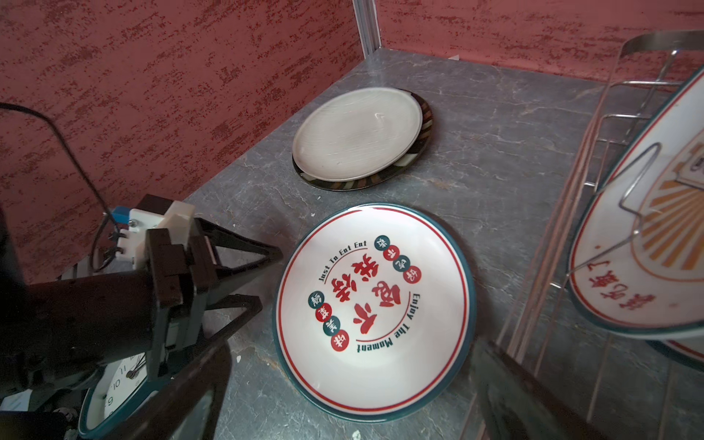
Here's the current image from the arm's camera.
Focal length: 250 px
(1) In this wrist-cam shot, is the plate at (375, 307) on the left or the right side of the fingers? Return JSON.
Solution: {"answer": "right"}
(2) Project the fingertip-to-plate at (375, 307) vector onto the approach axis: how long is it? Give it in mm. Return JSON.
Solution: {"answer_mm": 119}
